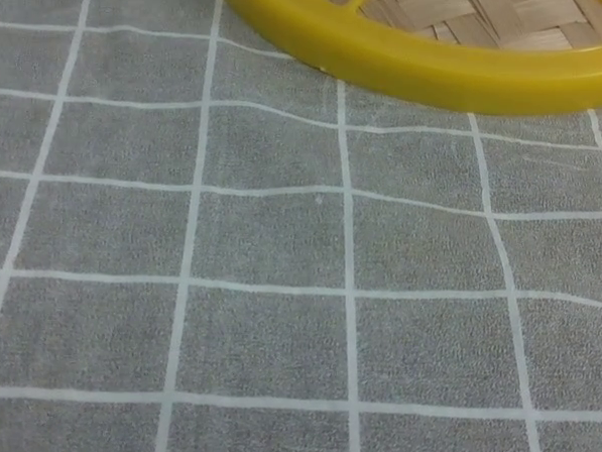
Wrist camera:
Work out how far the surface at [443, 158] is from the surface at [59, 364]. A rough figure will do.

146 millimeters.

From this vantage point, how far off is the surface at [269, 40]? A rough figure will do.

351 millimeters.

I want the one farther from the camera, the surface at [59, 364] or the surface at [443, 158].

The surface at [443, 158].

